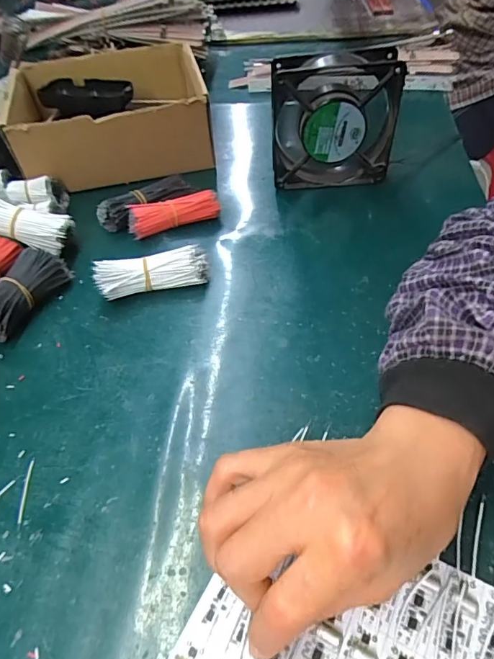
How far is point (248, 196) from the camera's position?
0.497m

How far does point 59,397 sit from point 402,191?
39.1cm

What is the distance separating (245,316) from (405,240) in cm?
17.6

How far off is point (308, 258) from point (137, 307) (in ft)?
0.538

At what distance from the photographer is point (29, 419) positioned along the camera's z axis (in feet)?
1.051

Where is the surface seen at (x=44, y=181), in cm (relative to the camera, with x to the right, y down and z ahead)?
(-22.3, -16.2, 49.0)

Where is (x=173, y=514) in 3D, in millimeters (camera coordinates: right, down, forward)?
(-44, 112, 267)

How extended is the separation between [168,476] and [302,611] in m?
0.130

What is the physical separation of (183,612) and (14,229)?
36.5cm

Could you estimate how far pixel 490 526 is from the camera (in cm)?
25.1

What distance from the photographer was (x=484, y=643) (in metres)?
0.213

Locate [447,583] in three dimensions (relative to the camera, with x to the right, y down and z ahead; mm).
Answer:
(103, 131, 231)

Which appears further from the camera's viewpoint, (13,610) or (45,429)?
(45,429)

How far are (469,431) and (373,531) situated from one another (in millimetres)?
85

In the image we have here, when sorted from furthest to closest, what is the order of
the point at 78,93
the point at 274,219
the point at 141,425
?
the point at 78,93
the point at 274,219
the point at 141,425

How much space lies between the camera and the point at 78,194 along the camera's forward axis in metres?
0.529

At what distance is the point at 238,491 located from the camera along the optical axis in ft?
0.665

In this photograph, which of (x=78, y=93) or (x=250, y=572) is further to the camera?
(x=78, y=93)

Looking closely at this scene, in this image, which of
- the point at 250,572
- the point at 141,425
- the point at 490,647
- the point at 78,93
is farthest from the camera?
the point at 78,93

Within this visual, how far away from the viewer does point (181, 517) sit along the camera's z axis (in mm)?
266

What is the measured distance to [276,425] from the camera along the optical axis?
30.4 centimetres

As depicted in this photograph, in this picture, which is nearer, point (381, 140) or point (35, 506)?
point (35, 506)

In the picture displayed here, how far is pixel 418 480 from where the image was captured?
8.17 inches
